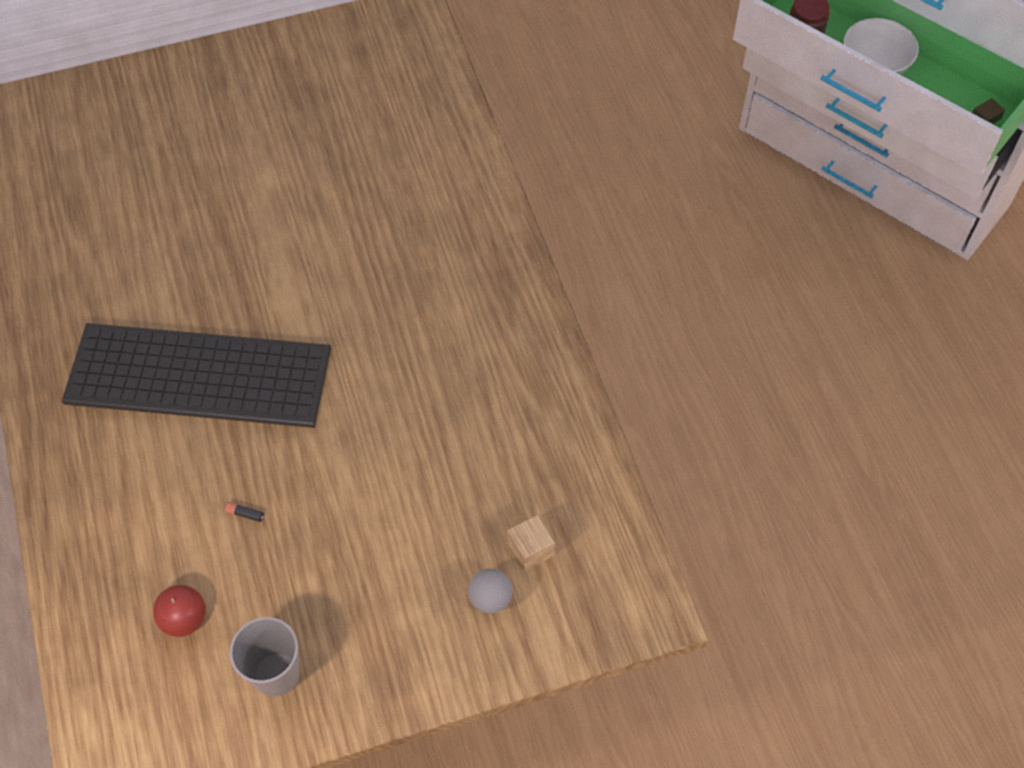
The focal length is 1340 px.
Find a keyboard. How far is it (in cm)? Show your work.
Location: (198, 375)
Edge pixels: (73, 363), (323, 386)
Apparent span = sqrt((323 - 73)**2 + (386 - 363)**2) = 251 px
Actual span ~ 35.8 cm
Depth = focal length * actual span / apparent span = 1340 * 35.8 / 251 = 191.1 cm
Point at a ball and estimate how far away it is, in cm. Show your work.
Location: (490, 590)
Edge pixels: (490, 568), (490, 612)
Apparent span = 612 - 568 = 44 px
Actual span ~ 5.5 cm
Depth = focal length * actual span / apparent span = 1340 * 5.5 / 44 = 167.5 cm
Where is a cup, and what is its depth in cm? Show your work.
Location: (266, 655)
Edge pixels: (264, 617), (264, 693)
Apparent span = 693 - 617 = 76 px
Actual span ~ 9.0 cm
Depth = focal length * actual span / apparent span = 1340 * 9.0 / 76 = 158.7 cm
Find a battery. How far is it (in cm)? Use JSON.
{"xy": [244, 512], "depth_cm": 177.9}
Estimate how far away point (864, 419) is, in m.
2.782
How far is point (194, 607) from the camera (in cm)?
167.3
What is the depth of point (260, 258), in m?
2.000
